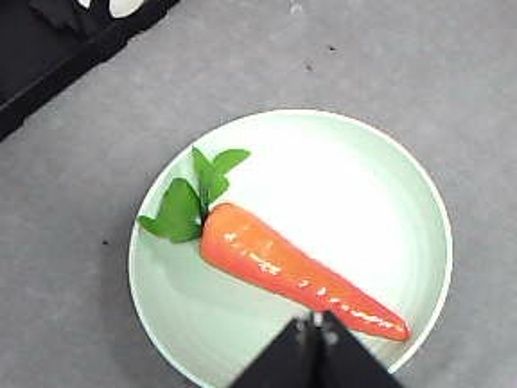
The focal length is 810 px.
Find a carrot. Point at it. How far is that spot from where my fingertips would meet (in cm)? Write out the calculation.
Where the fingertips would meet: pixel (314, 338), depth: about 13.3 cm
Carrot: pixel (239, 245), depth: about 50.1 cm
Ahead = object depth - fingertip depth = 50.1 - 13.3 = 36.8 cm
Right of the fingertips: about -4.6 cm
Down from the fingertips: about 1.7 cm
Distance = sqrt(ahead^2 + right^2 + down^2) = sqrt(36.8^2 + (-4.6)^2 + 1.7^2) = 37.1 cm
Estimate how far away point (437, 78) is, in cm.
59.8
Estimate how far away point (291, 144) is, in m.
0.558
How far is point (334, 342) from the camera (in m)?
0.116
